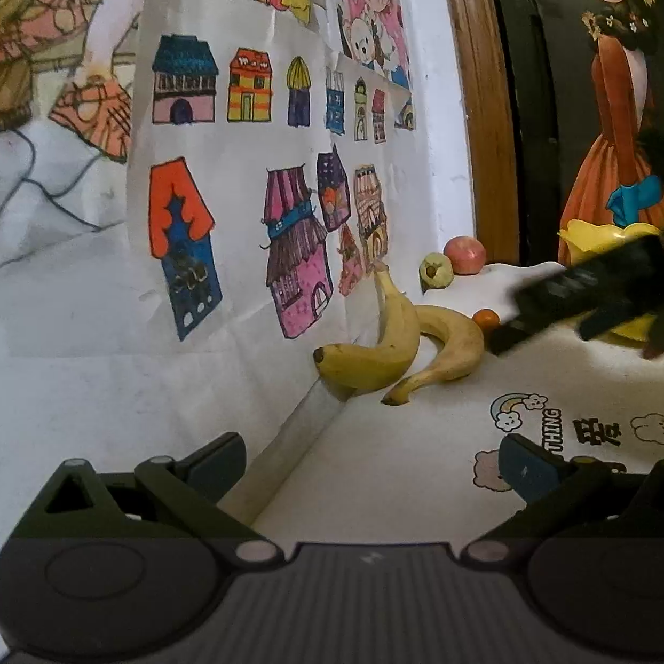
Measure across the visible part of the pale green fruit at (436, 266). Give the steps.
Actual span ~ 5.1 cm
Opposite edges: (436, 252), (436, 288)
Span in pixels = 288 - 252 = 36 px
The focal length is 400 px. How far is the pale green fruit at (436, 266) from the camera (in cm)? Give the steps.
Distance = focal length * actual span / span in pixels = 400 * 5.1 / 36 = 56.7 cm
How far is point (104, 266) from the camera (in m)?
0.124
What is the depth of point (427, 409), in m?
0.302
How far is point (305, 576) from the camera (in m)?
0.051
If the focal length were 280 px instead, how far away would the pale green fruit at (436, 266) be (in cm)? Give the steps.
Distance = focal length * actual span / span in pixels = 280 * 5.1 / 36 = 39.7 cm
